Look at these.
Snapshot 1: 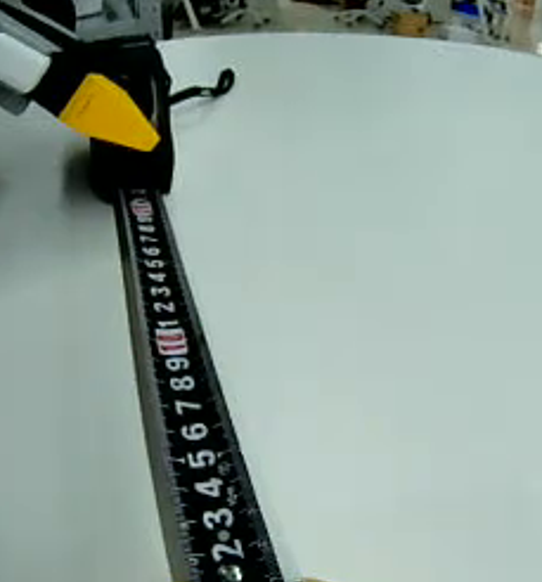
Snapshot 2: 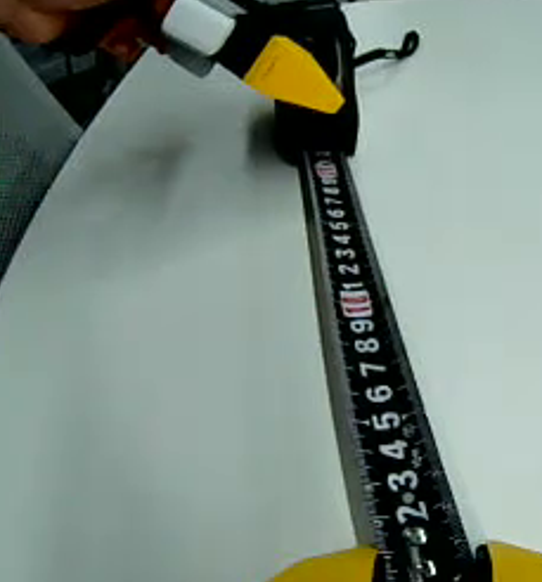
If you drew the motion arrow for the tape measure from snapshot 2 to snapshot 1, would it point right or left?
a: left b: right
a
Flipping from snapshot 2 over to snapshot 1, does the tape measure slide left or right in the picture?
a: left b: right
a
